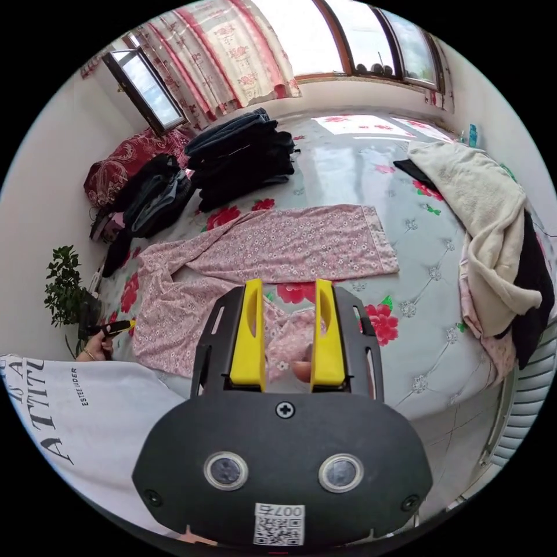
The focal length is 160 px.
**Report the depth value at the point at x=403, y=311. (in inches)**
9.7 in

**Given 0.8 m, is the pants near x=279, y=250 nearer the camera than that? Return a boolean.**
True

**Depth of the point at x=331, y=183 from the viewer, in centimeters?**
45.3 cm

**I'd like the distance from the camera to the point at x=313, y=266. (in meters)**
0.343 m

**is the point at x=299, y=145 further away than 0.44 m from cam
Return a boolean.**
True

